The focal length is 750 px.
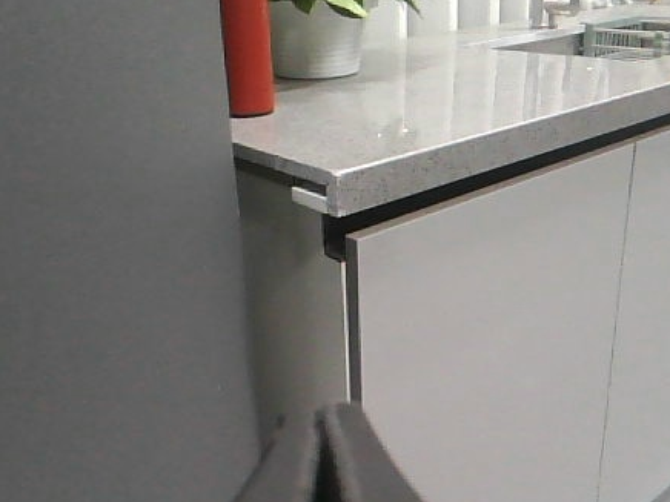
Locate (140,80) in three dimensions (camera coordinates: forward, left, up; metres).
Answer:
(0.538, 0.139, 0.122)

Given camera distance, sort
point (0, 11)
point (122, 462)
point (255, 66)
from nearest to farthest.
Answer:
1. point (0, 11)
2. point (122, 462)
3. point (255, 66)

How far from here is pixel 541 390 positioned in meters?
0.99

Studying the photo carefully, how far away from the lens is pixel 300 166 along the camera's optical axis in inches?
27.39

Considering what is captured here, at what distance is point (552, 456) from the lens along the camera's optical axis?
105.4 centimetres

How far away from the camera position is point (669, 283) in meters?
1.13

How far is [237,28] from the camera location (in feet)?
2.71

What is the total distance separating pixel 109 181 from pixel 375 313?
0.33 m

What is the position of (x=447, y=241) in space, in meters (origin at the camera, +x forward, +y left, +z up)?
(0.803, -0.120, 0.010)

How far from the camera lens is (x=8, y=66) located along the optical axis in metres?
0.46

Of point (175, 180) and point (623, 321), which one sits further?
point (623, 321)

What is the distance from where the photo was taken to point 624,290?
3.458 feet

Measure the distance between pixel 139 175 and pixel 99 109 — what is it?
6.1cm

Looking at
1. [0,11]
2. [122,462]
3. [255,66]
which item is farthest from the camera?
[255,66]

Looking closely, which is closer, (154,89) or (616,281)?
(154,89)

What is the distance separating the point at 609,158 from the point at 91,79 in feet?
2.20

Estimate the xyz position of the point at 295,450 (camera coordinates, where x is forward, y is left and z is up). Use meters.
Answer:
(0.097, 0.005, -0.026)

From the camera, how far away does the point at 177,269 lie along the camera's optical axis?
623 millimetres

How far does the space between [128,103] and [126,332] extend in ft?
0.58

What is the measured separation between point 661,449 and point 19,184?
1.17 meters

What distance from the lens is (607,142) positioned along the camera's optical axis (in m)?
0.95

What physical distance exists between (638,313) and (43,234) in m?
0.87
